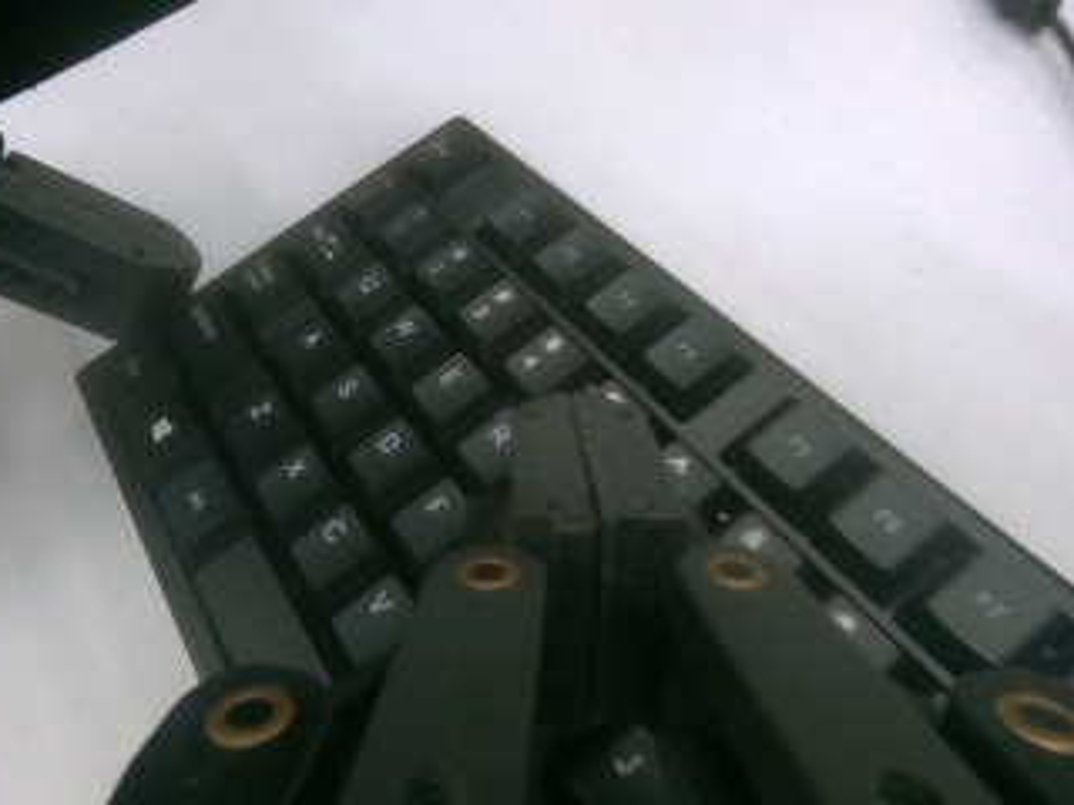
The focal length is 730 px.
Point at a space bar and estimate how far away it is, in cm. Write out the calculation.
Position in the image: (246, 605)
Opposite edges: (222, 643), (290, 607)
Apparent size = √((290 − 222)² + (643 − 607)²) = 77 px
True size ≈ 1.5 cm
Depth = focal length × true size / apparent size = 730 × 1.5 / 77 = 14.2 cm
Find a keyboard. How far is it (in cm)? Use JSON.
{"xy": [300, 417], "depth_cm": 16.5}
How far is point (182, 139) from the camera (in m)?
0.266
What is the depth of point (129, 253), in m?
0.143
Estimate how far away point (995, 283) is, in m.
0.168
